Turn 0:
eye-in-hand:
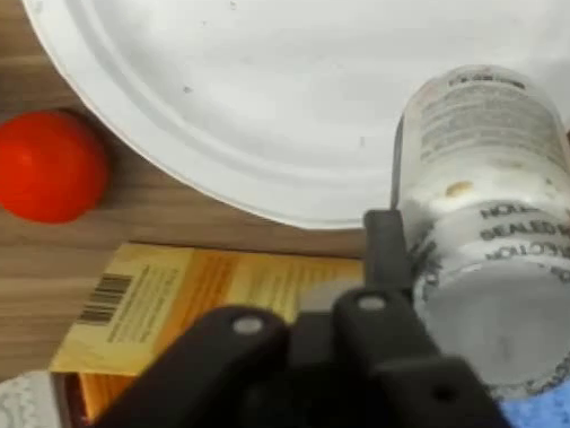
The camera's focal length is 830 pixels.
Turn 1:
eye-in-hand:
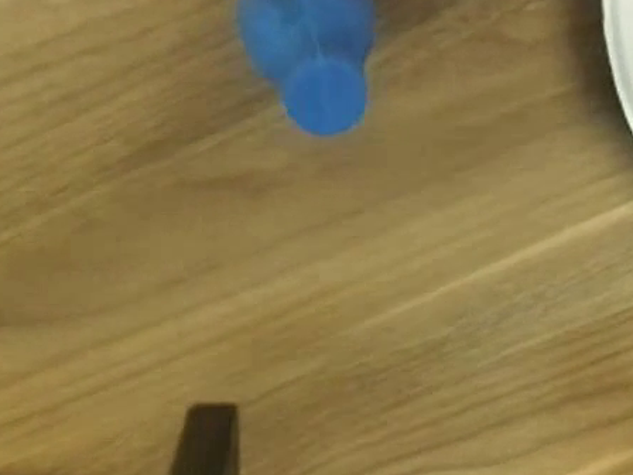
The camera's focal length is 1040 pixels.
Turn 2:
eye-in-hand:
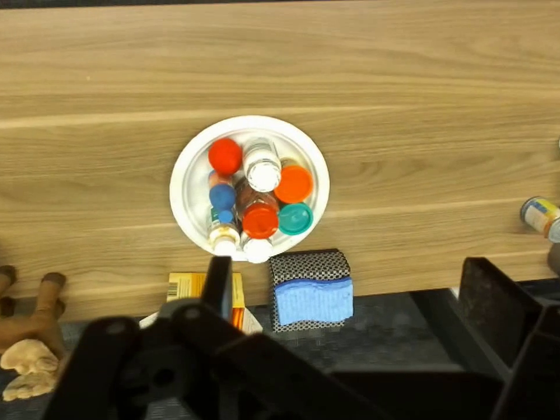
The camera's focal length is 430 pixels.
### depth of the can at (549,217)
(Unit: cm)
63.8

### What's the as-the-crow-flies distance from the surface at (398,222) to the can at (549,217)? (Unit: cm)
21.1

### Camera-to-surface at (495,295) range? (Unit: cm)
13.7

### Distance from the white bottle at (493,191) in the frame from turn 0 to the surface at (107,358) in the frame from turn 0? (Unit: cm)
18.6

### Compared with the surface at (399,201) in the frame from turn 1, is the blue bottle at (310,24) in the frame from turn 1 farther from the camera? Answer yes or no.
no

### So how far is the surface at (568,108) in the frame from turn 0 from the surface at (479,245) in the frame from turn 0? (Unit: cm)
15.7

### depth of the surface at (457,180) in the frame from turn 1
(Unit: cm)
34.3

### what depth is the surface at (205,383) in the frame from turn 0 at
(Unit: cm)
10.8

